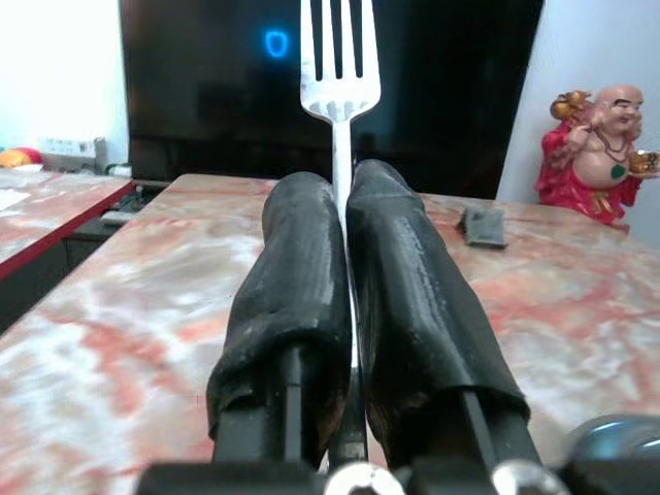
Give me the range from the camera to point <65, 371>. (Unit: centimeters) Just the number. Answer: 30.9
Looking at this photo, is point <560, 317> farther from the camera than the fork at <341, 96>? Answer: Yes
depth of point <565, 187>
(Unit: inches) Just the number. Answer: 48.9
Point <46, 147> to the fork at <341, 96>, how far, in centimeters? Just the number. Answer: 147.1
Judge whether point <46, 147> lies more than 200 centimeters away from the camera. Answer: No
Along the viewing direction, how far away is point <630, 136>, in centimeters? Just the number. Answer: 122.1
